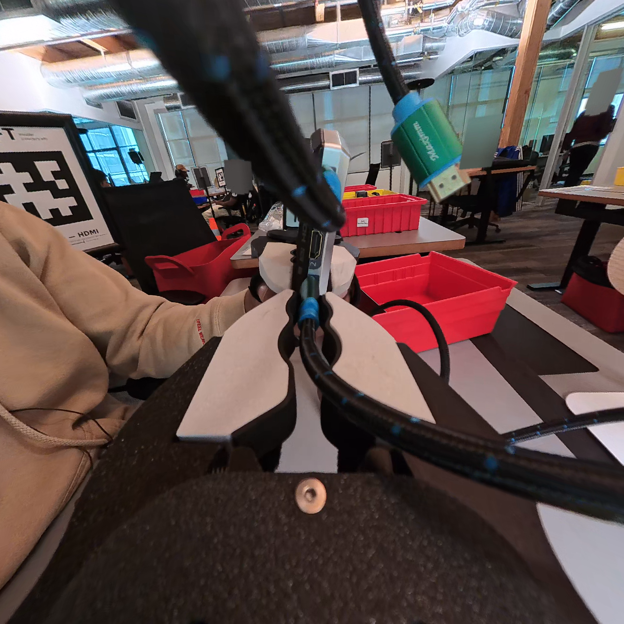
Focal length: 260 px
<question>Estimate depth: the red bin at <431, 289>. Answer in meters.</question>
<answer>0.618 m.</answer>
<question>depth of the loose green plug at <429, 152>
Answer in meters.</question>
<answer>0.104 m.</answer>
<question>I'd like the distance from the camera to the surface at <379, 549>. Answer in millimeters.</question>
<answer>43 mm.</answer>
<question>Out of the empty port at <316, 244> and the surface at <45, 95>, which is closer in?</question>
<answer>The empty port at <316, 244>.</answer>
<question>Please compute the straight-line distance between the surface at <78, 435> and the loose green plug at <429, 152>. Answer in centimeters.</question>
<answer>45.6 cm.</answer>
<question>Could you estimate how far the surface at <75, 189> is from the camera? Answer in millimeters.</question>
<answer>632 mm.</answer>
